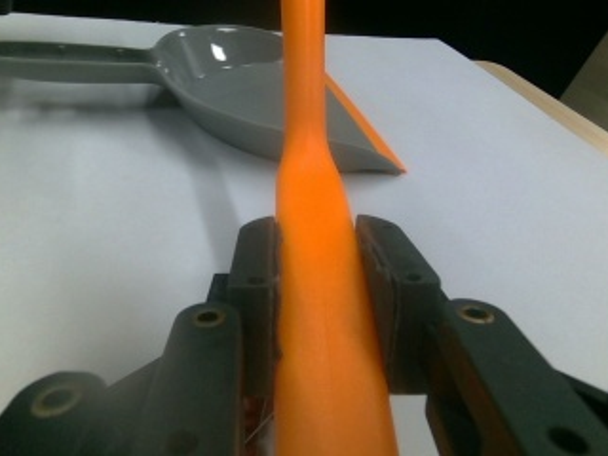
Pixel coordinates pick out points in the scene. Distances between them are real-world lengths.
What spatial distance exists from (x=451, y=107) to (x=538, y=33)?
2.713ft

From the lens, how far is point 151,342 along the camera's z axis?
0.150m

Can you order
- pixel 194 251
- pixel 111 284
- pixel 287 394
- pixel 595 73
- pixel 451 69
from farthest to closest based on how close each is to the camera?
pixel 595 73 > pixel 451 69 > pixel 194 251 > pixel 111 284 > pixel 287 394

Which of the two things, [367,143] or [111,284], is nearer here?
[111,284]

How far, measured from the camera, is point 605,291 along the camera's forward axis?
0.218 meters

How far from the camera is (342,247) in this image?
94 mm

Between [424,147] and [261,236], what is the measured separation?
238 mm

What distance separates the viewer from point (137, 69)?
9.66 inches

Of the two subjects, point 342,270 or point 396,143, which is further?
point 396,143

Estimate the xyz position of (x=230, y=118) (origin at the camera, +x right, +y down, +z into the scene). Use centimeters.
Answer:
(-4.2, -6.2, 23.1)

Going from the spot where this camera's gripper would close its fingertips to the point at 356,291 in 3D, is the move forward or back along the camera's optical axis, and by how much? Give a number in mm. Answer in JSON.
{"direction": "back", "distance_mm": 25}

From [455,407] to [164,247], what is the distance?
0.490 feet

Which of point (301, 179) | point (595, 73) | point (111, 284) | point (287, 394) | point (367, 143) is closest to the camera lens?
point (287, 394)

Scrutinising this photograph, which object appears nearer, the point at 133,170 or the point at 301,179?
the point at 301,179

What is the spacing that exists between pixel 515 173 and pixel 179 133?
231 millimetres

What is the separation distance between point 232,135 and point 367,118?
12.2 cm

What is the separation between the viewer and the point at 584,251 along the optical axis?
0.791 ft

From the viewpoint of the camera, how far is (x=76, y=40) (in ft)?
1.120

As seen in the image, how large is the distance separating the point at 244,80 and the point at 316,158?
9.60 inches

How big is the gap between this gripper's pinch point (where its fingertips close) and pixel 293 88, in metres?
0.047

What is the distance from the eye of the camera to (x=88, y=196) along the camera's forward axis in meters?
0.203

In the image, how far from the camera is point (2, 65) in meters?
0.221

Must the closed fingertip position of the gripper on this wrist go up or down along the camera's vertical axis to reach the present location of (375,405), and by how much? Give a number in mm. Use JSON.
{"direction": "down", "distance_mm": 23}

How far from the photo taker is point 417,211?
0.241m

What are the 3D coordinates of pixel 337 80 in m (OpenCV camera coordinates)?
(0.029, -0.131, 0.368)

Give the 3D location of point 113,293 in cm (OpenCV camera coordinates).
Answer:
(-7.8, 2.7, 16.3)

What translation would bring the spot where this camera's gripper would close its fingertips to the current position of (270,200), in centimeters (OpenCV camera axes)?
(-2.0, -2.1, 11.3)
